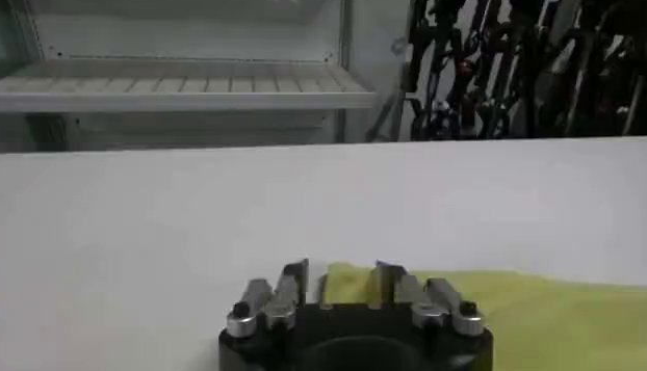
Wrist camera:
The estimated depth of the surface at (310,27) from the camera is 110.4 centimeters.
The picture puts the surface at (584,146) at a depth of 47.5 centimeters.
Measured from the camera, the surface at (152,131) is 111.6 centimeters away.
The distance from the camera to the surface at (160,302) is 20.3 centimeters.
